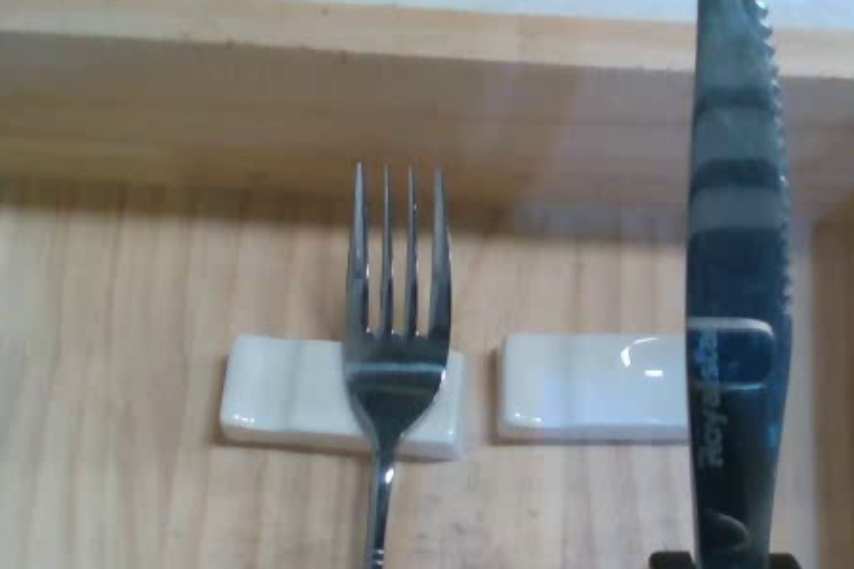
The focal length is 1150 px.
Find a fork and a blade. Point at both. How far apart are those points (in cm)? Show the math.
Fork: pixel (392, 369), depth: about 36.5 cm
Blade: pixel (736, 188), depth: about 16.4 cm
Gap in the image plane: about 7.2 cm
Depth gap = 36.5 - 16.4 = 20.1 cm
Distance = sqrt(gap in the image plane^2 + depth gap^2) = sqrt(7.2^2 + 20.1^2) = 21.4 cm
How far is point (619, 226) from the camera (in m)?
0.404
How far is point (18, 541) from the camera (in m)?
0.368
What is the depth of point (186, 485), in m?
0.375
